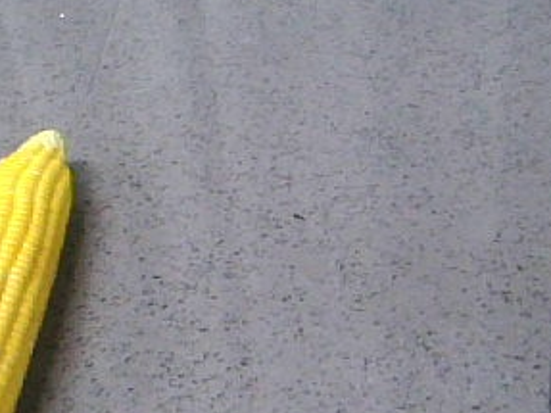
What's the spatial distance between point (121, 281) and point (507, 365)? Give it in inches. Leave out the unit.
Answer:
6.5
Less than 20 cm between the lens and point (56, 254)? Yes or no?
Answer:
no
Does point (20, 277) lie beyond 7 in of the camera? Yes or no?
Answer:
yes
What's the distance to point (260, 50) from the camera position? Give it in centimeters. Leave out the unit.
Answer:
56.4
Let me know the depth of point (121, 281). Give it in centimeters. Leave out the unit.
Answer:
41.7
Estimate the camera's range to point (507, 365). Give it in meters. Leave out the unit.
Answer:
0.365
